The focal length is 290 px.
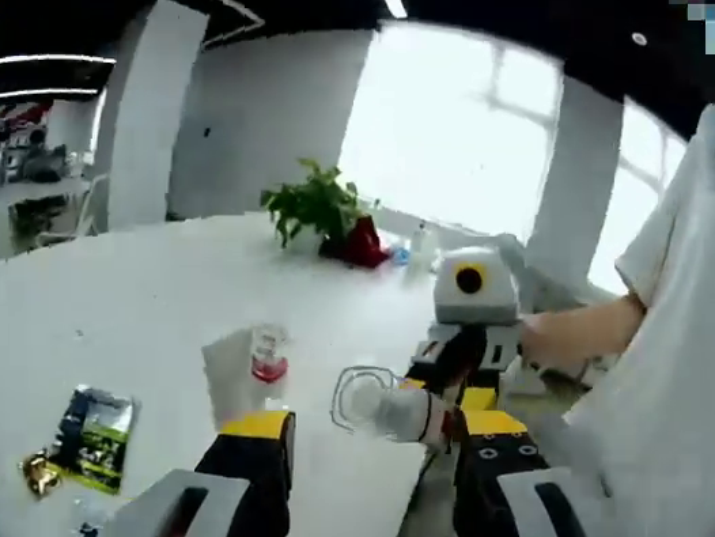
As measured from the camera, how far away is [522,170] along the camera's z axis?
78.84 inches

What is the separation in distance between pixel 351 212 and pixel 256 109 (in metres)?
2.399

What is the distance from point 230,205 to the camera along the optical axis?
292.1cm

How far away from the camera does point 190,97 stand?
108.82 inches

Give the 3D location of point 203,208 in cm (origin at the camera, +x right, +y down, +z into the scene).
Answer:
(-183.3, -72.5, 303.3)

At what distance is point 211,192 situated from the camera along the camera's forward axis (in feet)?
9.646

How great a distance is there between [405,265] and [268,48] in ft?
9.659

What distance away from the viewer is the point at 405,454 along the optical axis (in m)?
0.351

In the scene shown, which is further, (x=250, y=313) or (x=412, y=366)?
(x=250, y=313)

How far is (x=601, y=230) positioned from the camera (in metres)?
1.797

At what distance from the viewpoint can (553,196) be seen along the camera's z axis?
6.288 feet

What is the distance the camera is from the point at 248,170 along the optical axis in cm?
276.0

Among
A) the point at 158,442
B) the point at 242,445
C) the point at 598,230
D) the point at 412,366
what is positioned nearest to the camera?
the point at 242,445

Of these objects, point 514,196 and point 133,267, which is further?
point 514,196

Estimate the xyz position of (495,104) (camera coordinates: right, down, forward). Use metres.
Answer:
(1.160, -1.405, 1.949)

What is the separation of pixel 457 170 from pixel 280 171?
1.654 metres

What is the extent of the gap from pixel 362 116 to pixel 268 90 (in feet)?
3.656

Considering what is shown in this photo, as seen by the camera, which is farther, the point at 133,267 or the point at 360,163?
the point at 360,163

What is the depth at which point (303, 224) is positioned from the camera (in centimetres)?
102.0

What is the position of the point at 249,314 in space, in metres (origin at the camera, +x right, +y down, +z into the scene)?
(-0.239, 0.101, 0.600)

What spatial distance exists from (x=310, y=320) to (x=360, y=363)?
17.2 cm

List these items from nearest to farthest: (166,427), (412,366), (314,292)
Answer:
1. (412,366)
2. (166,427)
3. (314,292)

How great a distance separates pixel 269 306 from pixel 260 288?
8.9 cm
